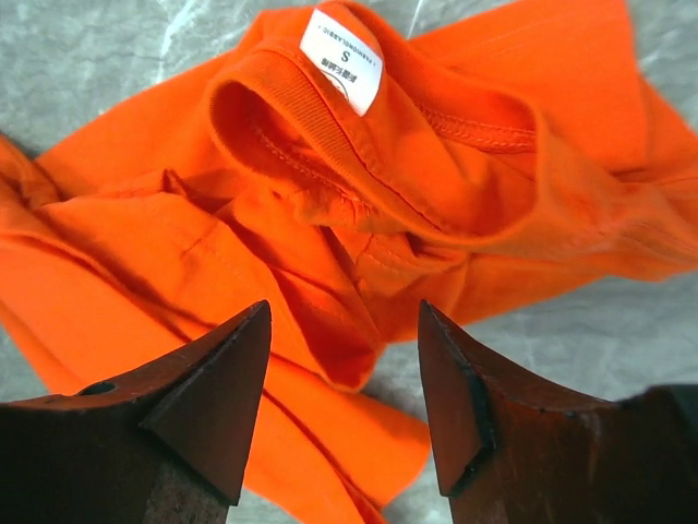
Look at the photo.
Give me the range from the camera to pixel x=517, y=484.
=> ~6.1cm
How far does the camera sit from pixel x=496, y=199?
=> ~16.5cm
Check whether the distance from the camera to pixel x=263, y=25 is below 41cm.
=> yes
